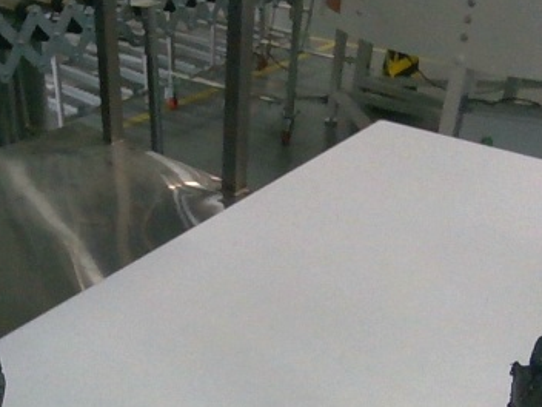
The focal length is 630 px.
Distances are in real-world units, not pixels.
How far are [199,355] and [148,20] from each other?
5.007ft

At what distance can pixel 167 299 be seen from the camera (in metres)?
0.539

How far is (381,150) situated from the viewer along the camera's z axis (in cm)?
86.7

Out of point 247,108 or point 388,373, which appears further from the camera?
point 247,108

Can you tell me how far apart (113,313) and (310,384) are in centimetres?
17.6

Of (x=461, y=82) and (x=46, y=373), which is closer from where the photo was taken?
(x=46, y=373)

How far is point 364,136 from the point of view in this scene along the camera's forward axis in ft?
2.976

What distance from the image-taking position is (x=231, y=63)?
1184 millimetres

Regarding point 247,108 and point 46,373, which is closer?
point 46,373

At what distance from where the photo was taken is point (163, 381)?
0.448 metres

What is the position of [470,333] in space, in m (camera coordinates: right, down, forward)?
(0.164, 0.109, 0.527)

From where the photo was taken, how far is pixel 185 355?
1.557 feet

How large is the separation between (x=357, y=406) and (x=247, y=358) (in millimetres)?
91

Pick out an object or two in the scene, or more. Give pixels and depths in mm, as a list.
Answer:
- white table [351, 310]: 545 mm

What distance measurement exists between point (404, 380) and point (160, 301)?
21.1 cm

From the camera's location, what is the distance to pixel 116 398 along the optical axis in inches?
16.83

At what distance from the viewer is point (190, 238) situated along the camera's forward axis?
635 mm

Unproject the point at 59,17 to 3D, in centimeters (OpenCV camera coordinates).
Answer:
(-54.8, -48.0, 158.4)
